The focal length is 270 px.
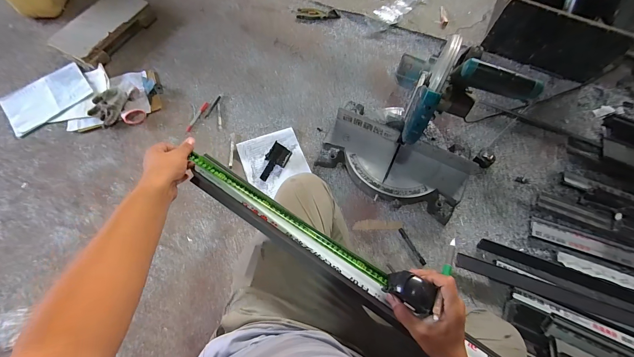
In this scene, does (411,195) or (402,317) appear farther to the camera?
(411,195)

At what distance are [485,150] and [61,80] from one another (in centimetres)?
163.5

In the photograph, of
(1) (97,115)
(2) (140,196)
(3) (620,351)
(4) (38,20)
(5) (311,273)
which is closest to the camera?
(2) (140,196)

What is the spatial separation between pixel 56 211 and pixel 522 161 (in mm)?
1591

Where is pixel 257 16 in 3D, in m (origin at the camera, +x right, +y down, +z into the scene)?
(-0.266, -0.728, 1.226)

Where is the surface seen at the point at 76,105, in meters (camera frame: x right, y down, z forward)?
(-0.902, -0.274, 1.024)

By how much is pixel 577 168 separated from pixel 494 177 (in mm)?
301

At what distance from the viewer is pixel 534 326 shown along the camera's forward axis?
0.73 m

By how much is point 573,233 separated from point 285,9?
139.7 cm

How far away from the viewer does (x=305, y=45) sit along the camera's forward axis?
1.18 meters

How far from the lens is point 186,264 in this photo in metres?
0.83

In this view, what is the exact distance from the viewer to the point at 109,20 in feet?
3.66

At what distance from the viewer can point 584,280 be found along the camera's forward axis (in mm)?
799

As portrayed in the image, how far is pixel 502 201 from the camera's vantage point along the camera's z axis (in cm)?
91.5

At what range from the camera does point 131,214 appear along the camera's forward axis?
387 millimetres

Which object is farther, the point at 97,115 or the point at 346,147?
the point at 97,115

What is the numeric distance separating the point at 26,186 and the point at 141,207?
878mm

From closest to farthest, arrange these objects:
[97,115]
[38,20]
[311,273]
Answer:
[311,273]
[97,115]
[38,20]

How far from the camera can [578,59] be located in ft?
3.41

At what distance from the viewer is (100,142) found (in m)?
0.98

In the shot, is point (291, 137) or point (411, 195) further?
point (291, 137)

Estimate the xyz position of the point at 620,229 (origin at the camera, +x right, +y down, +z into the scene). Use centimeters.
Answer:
(92.4, 15.6, 83.0)

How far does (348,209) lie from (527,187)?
1.997 feet
